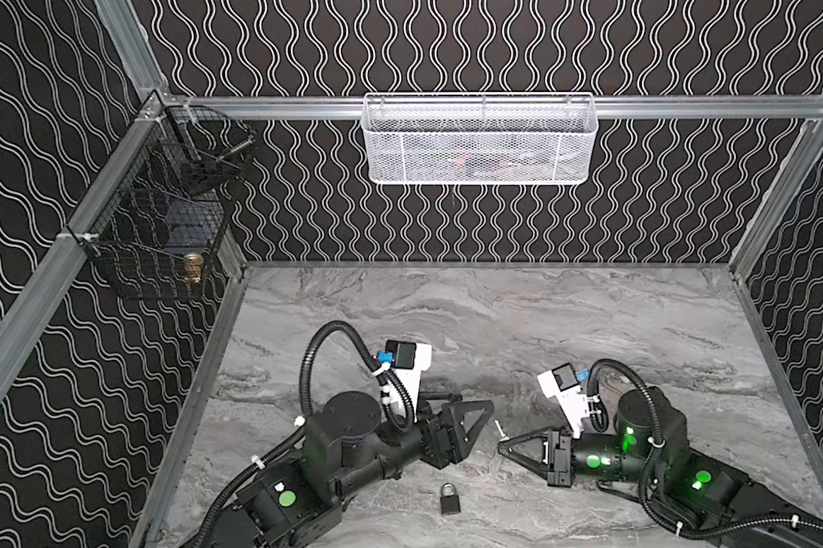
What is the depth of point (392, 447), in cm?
57.8
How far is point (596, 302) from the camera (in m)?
1.158
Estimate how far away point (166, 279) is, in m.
0.970
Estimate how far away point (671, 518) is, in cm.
57.6
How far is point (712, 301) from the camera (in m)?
1.159
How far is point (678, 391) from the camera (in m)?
1.020
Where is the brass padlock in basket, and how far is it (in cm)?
(192, 259), 82.6 cm
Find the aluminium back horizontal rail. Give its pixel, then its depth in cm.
(807, 105), 95.4 cm
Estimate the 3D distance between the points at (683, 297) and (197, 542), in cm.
104.3
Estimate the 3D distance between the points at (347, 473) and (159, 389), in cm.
62.3
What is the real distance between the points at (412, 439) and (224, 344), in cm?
66.6
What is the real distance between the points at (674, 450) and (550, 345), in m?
0.542
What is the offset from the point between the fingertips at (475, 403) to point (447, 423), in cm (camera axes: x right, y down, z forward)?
-3.4, 1.2, -7.6
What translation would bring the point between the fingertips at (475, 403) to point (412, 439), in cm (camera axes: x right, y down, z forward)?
-7.3, 2.8, -8.2
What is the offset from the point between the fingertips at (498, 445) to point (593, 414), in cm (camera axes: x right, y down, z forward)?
11.7, -4.7, -3.4
